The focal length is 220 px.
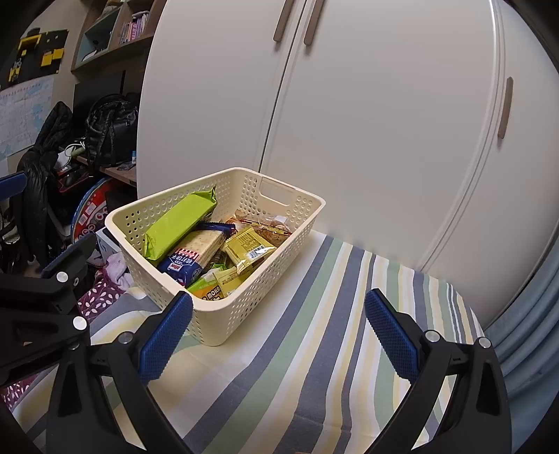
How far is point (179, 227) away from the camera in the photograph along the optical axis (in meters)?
0.235

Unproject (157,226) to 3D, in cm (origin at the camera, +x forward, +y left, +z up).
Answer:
(22.6, 14.3, 0.4)

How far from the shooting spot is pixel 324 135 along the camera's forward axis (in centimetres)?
37.8

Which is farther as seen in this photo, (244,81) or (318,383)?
(244,81)

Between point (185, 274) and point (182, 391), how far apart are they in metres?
0.121

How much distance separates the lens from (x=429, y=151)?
31.7 cm

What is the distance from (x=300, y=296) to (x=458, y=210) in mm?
377

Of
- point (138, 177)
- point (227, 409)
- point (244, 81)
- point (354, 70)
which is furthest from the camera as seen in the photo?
point (138, 177)

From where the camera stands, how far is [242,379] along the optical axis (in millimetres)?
162

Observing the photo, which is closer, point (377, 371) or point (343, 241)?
point (377, 371)

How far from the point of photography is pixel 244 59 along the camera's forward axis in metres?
0.344

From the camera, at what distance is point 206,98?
40.9cm

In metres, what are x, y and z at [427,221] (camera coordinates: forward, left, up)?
(0.377, -0.313, 0.018)

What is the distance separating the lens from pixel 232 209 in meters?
0.435

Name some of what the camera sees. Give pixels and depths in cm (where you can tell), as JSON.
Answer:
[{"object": "blue cracker pack", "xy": [195, 250], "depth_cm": 24.1}, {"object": "yellow packet", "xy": [248, 244], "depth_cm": 25.7}, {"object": "green pack", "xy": [178, 219], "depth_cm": 24.0}, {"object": "striped cloth", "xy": [314, 342], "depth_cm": 24.6}, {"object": "cream perforated basket", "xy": [276, 276]}]

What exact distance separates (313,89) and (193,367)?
454 millimetres

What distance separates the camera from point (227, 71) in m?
0.365

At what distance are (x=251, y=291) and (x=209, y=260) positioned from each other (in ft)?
0.276
